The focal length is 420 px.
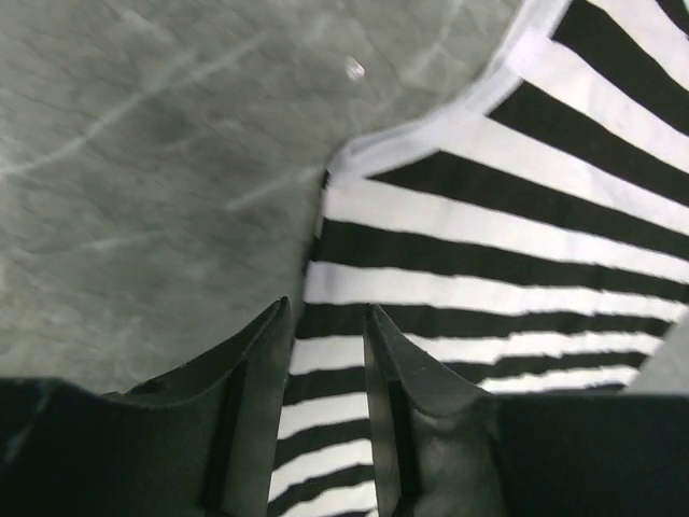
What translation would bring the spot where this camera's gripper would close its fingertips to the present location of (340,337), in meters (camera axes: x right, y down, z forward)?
(0.005, 0.019, 0.056)

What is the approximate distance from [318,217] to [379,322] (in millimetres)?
62

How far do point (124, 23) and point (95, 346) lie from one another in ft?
0.347

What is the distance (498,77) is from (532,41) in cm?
2.1

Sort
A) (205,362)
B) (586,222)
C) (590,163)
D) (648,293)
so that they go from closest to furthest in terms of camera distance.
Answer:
(205,362) < (590,163) < (586,222) < (648,293)

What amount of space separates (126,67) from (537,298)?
25.5 centimetres

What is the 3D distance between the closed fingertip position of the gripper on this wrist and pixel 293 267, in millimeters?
33

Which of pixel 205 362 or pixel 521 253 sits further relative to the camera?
pixel 521 253

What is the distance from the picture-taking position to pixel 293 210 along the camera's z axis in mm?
162

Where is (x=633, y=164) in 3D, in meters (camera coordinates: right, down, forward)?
(0.177, -0.059, 0.253)

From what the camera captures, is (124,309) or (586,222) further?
(586,222)

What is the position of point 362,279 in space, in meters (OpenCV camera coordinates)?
(0.009, 0.008, 0.194)

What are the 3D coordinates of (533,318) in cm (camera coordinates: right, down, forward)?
(12.8, 3.8, 28.1)

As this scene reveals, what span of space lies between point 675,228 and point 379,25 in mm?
306

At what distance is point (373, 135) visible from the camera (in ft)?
0.536

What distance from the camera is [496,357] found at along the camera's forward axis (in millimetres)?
282

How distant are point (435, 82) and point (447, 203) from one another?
55mm

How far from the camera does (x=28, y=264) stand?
0.419 feet

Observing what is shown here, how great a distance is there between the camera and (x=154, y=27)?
0.116 meters

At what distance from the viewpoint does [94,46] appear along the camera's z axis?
0.366 feet

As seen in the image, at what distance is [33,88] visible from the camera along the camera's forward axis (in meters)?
0.110

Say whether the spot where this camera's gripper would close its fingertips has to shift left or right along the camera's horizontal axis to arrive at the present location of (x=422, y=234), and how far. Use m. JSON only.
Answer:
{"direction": "right", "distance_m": 0.043}

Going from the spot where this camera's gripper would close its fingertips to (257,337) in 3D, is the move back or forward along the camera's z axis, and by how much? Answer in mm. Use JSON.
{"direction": "back", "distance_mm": 43}

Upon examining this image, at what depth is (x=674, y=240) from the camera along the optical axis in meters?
0.330

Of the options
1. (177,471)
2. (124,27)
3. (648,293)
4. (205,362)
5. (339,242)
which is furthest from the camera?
(648,293)

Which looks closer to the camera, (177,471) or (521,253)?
(177,471)

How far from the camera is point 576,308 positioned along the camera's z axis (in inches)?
11.97
